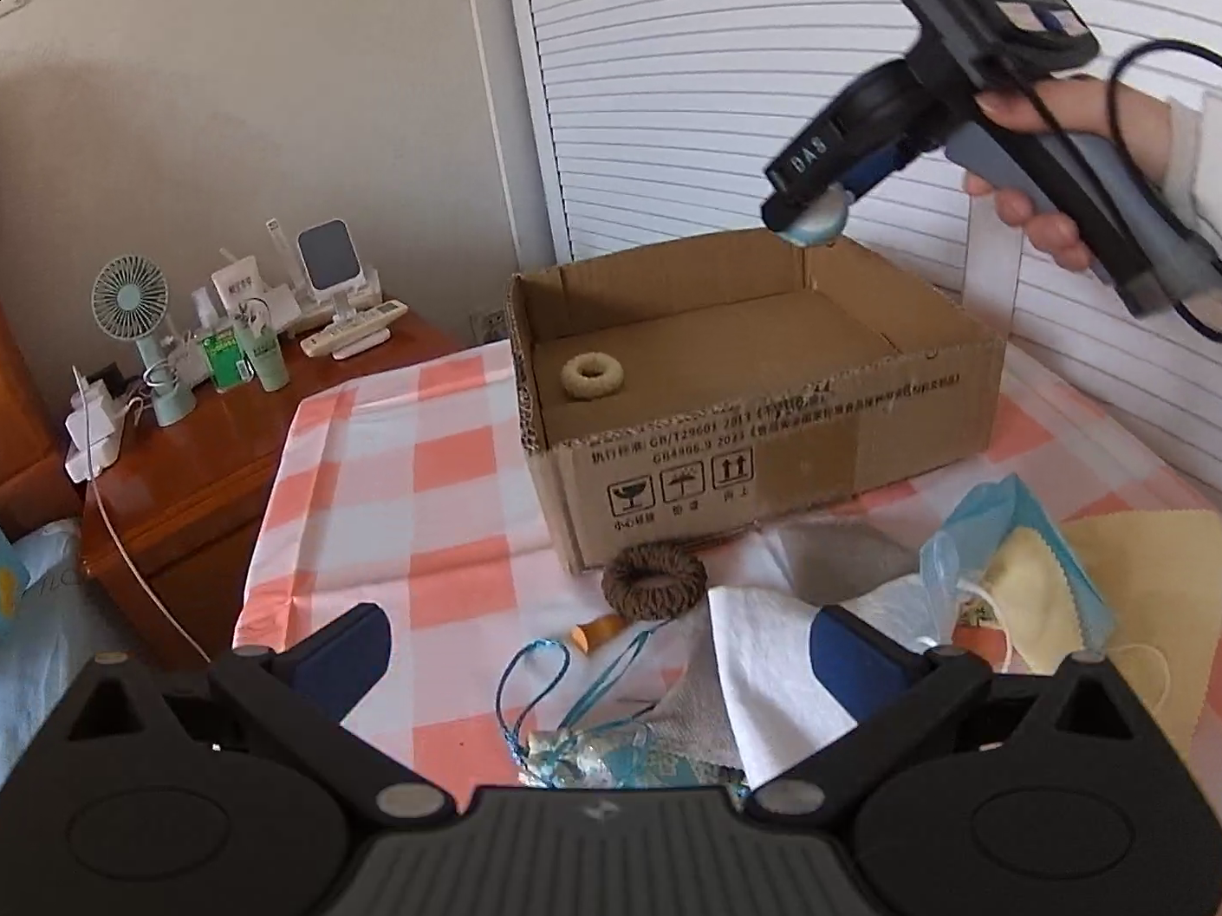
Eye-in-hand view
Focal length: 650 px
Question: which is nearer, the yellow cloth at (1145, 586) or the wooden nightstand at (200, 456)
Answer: the yellow cloth

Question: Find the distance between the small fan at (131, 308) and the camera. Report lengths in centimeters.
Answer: 59.9 centimeters

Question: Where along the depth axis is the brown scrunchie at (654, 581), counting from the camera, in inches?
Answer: 11.8 inches

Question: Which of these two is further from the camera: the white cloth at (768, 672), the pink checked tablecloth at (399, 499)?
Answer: the pink checked tablecloth

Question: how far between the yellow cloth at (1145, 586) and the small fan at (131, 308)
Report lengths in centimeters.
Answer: 92.5 centimeters

